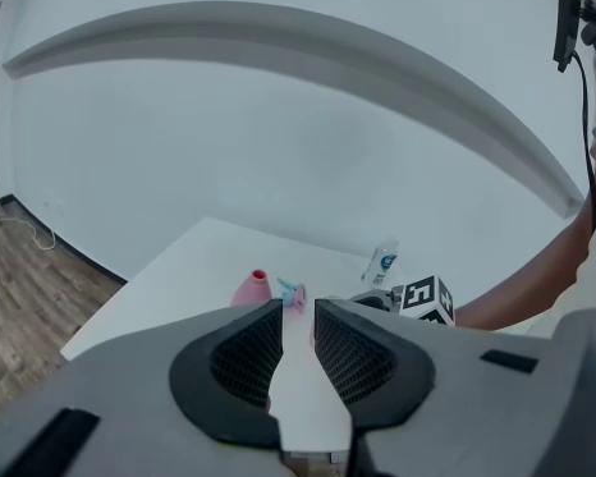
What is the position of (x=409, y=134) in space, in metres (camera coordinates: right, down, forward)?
(0.412, -0.367, 0.578)

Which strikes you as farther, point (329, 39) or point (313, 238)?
point (313, 238)

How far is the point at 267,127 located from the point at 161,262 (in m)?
0.543

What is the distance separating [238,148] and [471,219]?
1.047 metres

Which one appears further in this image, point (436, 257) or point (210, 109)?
point (436, 257)

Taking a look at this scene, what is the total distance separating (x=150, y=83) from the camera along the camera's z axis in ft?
1.743

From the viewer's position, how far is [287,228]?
2.529ft

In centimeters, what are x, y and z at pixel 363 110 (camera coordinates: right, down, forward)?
(23.0, -43.8, 55.6)

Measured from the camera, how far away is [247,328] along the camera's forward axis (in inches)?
3.35

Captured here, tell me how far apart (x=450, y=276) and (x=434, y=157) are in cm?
61.9

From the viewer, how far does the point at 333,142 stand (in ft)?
2.015

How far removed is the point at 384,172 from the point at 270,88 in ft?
1.679

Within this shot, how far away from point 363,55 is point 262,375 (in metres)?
0.825

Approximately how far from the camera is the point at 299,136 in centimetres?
61.2

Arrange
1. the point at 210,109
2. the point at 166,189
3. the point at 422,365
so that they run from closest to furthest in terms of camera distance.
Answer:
the point at 422,365 < the point at 210,109 < the point at 166,189

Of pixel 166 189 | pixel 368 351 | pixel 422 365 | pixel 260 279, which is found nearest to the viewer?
pixel 422 365

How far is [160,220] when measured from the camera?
2.647 feet

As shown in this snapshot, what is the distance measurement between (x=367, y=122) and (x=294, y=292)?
0.600 m

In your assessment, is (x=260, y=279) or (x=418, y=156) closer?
(x=260, y=279)

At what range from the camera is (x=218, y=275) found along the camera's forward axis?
474mm

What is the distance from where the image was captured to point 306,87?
0.535 m

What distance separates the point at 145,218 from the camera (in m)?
0.808

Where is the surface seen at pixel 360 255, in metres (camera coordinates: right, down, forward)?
(0.263, 0.074, 0.804)
